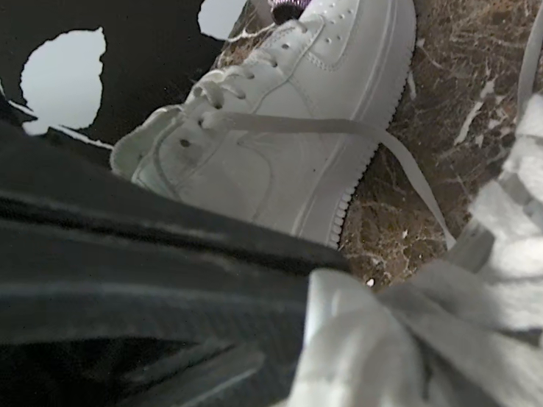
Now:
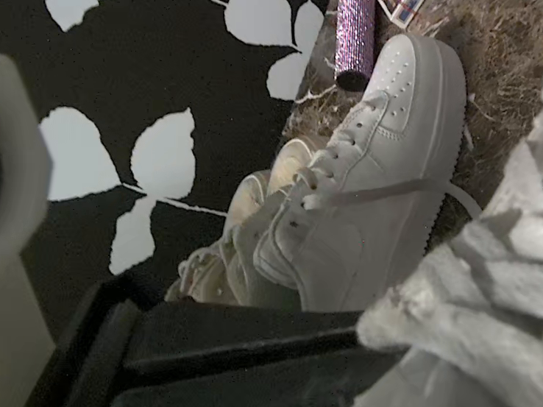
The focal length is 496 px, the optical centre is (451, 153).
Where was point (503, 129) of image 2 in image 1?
[451, 77]
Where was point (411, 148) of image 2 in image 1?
[344, 83]
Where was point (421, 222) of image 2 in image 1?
[347, 170]
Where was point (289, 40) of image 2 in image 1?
out of view
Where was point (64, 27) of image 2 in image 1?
out of view
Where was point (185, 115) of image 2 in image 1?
[96, 35]
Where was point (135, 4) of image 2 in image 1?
out of view
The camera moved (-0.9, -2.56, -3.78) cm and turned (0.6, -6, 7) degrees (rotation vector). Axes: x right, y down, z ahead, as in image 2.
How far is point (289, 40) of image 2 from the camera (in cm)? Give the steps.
In image 1: out of view, so can't triangulate
Depth ≈ 68.8 cm
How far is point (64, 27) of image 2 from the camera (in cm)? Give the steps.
In image 1: out of view, so can't triangulate
Depth ≈ 53.5 cm
